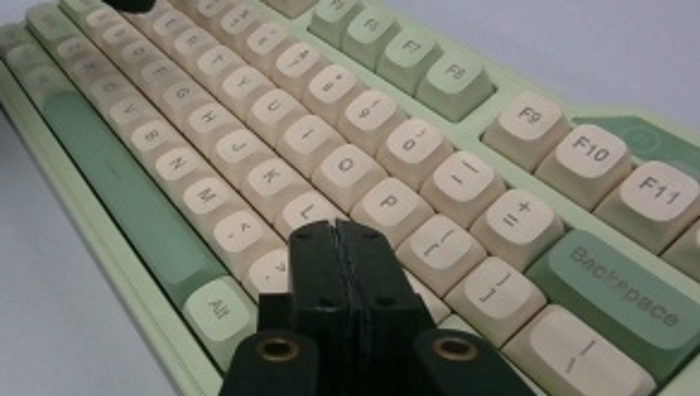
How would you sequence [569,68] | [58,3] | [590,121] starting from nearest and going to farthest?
[590,121]
[569,68]
[58,3]

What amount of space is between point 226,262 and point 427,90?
0.276 feet

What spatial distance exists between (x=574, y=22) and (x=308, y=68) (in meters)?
0.125

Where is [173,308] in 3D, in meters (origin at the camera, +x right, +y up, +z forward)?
(-0.051, -0.032, 0.146)

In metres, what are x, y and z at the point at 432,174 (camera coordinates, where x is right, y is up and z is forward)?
(0.023, 0.007, 0.154)

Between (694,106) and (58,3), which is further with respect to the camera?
(58,3)

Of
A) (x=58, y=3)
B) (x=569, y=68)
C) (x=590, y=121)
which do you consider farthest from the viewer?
(x=58, y=3)

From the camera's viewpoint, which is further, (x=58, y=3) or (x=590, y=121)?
(x=58, y=3)

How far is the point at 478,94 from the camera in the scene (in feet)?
0.563

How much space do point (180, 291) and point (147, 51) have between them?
0.114 m

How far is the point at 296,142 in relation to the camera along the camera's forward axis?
0.169 m

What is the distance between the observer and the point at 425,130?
16.1 centimetres

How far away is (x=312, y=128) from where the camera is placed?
0.171 m

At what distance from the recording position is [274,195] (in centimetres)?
15.8

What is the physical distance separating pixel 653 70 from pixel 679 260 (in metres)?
0.111

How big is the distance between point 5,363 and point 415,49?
0.573ft

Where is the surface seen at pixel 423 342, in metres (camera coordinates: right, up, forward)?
(0.009, -0.019, 0.068)

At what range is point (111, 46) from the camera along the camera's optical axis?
0.215 meters

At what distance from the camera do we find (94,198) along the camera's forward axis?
0.173 meters

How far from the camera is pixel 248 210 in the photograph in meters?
0.159

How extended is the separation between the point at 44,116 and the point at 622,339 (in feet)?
0.690

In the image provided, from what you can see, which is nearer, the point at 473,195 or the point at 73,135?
the point at 473,195

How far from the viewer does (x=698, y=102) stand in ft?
0.673
